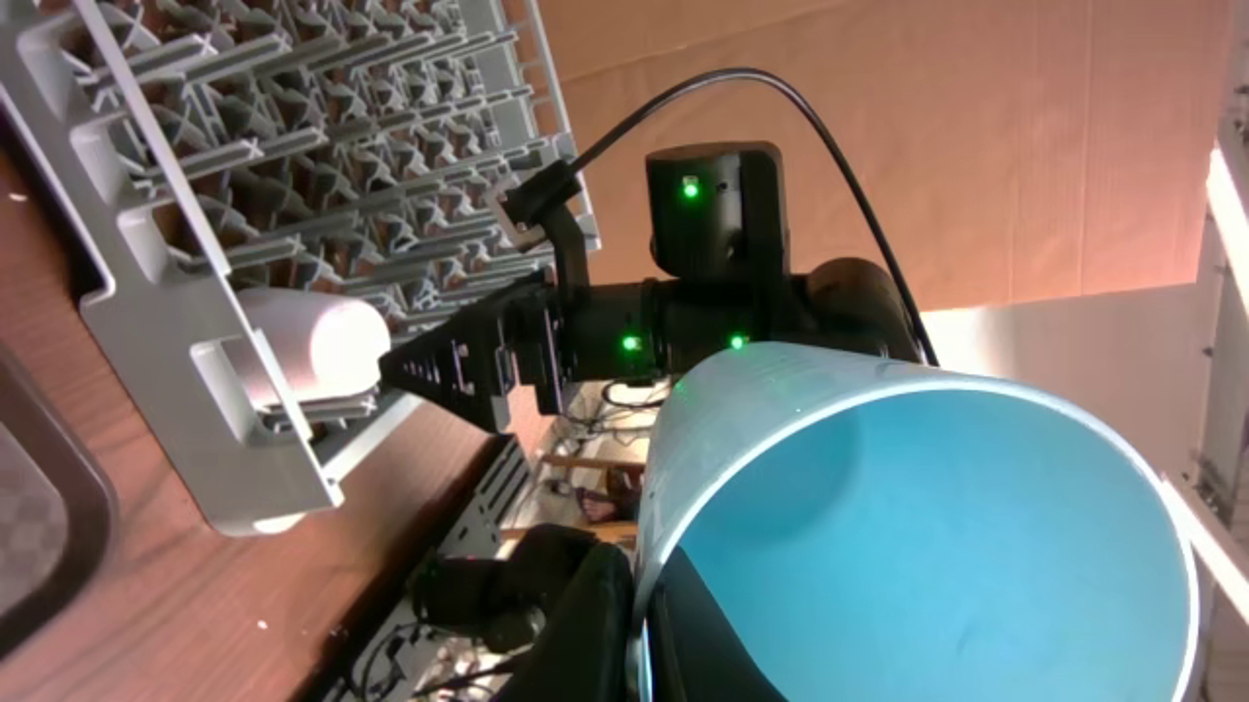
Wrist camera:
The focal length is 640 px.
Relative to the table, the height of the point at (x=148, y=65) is 5.2 centimeters.
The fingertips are 34.6 centimeters off the table.
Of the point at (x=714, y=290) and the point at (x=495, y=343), the point at (x=714, y=290) is higher.
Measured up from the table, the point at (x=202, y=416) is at 4.3 centimeters.
